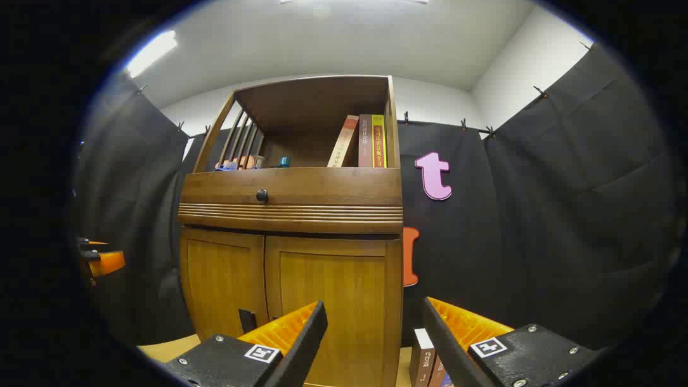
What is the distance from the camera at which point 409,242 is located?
0.89m

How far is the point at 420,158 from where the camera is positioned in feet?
3.37

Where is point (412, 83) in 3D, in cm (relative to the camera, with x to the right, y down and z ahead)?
(73.6, -145.4, 191.0)

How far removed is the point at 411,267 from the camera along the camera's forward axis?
849 millimetres

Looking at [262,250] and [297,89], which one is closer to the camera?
[262,250]

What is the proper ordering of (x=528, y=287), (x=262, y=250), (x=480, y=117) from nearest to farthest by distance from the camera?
1. (x=262, y=250)
2. (x=528, y=287)
3. (x=480, y=117)

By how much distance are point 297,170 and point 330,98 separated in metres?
0.46

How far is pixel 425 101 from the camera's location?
178.1 cm

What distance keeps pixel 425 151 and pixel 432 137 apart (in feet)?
0.42

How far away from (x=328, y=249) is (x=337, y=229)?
51 mm

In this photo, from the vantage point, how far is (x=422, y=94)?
5.997ft

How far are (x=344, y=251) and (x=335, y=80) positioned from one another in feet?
2.09

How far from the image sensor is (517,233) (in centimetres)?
71.6

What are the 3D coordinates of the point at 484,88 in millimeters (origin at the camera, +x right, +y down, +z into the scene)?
(1530, -1415, 1595)

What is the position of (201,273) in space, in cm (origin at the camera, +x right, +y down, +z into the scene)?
(-37.2, 21.9, 38.4)

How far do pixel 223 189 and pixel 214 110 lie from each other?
1.79 meters

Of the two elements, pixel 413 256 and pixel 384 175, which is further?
pixel 413 256

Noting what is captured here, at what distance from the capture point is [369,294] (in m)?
0.35

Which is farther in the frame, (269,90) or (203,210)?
(269,90)

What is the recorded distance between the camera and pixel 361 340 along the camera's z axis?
31.6 cm

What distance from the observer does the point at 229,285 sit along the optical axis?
37.2 cm

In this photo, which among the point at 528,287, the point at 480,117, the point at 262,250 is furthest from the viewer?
the point at 480,117

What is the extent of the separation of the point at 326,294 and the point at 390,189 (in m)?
0.28
